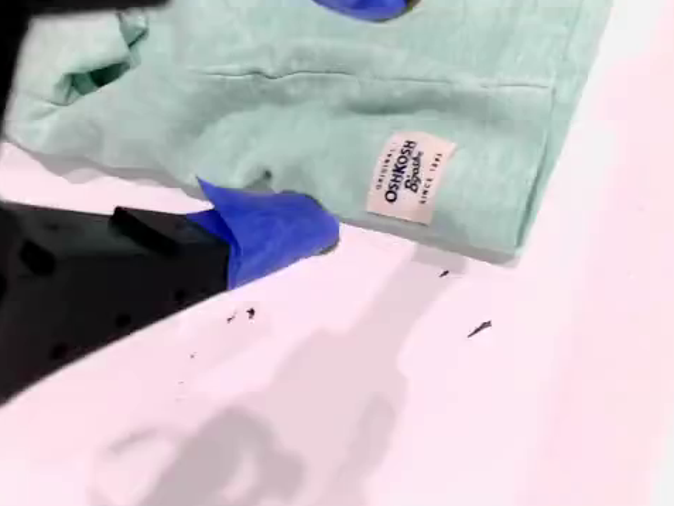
As for the spot at (623, 96) and the spot at (72, 491), the farther away is the spot at (72, 491).
As for the spot at (284, 458) and the spot at (556, 318), the farther away is the spot at (284, 458).
As for the spot at (527, 485) and the spot at (362, 382), the farther away is the spot at (362, 382).
The range from the camera to the spot at (430, 286) is 0.149 meters.
